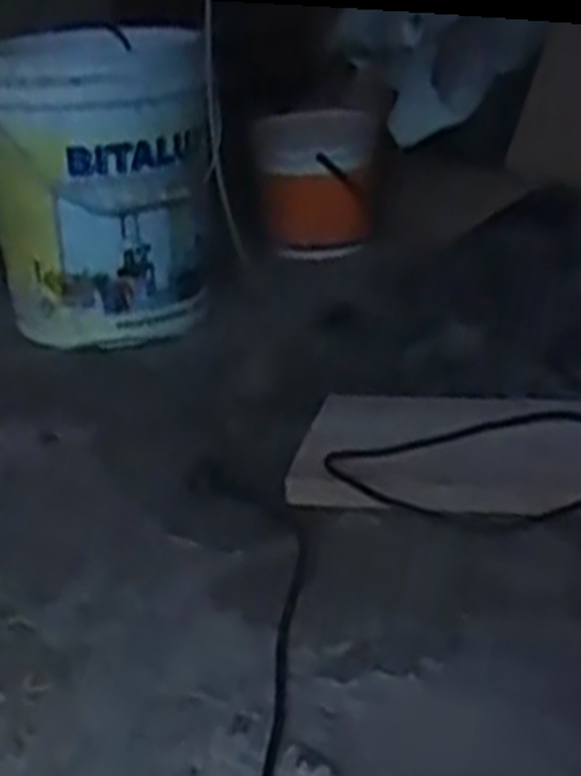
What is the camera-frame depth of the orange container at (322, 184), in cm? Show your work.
Edges: (314, 109), (314, 259)
Actual size across the line of sight ≈ 21.4 cm
Size in the image = 259 - 109 = 150 px
Focal length ≈ 1260 px
Depth = focal length × actual size / size in the image = 1260 × 21.4 / 150 = 179.8 cm
